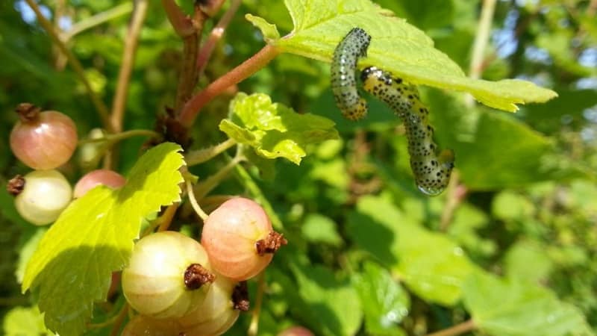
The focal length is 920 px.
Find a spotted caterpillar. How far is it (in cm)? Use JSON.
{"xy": [416, 129], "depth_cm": 12.1}
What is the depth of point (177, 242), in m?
0.105
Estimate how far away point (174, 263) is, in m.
0.103
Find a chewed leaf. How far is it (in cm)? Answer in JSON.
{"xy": [274, 127], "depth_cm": 11.9}
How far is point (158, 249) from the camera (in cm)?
10.4
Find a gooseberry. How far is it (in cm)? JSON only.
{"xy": [166, 275], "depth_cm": 10.2}
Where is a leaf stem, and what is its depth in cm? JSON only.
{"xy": [224, 83], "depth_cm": 11.4}
